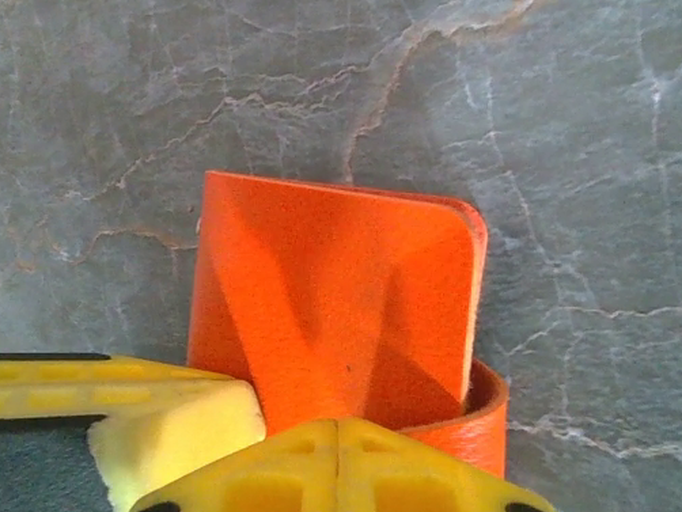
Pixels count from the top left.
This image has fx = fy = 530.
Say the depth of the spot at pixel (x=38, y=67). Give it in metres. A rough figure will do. ~0.19 m
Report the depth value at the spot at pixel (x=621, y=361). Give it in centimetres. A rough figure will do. ~9 cm
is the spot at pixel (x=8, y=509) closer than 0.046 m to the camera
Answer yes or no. no
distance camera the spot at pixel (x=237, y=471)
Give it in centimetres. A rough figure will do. ~7 cm
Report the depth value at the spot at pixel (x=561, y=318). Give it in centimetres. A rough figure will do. ~10 cm
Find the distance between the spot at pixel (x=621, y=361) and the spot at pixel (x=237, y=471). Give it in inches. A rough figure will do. ~3 in
